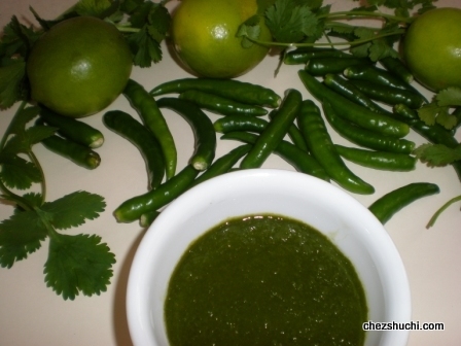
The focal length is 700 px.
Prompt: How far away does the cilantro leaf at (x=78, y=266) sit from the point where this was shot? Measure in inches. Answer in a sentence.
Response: The cilantro leaf at (x=78, y=266) has a depth from the camera of 13.1 inches.

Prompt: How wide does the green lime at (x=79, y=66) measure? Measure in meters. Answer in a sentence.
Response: For the green lime at (x=79, y=66), the width is 0.048 meters.

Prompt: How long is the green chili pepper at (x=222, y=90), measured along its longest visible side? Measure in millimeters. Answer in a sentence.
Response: The estimate for the length of the green chili pepper at (x=222, y=90) is 67 millimeters.

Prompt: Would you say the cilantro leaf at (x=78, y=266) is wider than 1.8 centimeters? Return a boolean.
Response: true

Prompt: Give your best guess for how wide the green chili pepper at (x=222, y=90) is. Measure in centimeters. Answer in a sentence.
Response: The true width of the green chili pepper at (x=222, y=90) is 0.9 centimeters.

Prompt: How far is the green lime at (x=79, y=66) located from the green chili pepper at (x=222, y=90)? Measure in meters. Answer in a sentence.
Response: The distance separating the green lime at (x=79, y=66) and the green chili pepper at (x=222, y=90) is roughly 0.075 meters.

